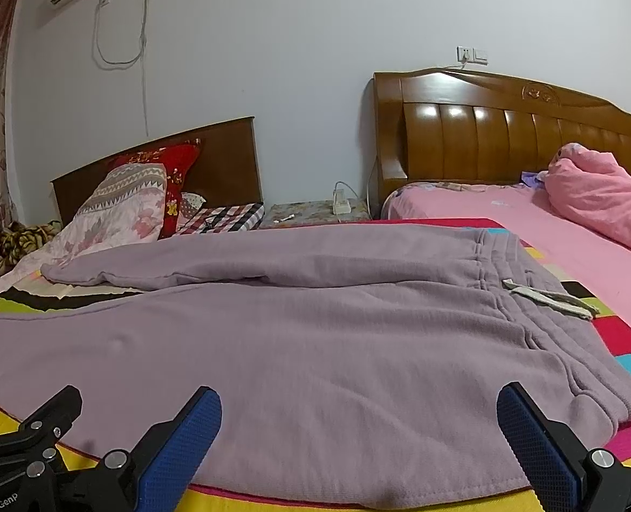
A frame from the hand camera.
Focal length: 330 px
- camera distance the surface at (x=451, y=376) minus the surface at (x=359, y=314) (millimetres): -96
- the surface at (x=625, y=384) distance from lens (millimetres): 150
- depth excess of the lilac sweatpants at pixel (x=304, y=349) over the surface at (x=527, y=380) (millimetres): 84
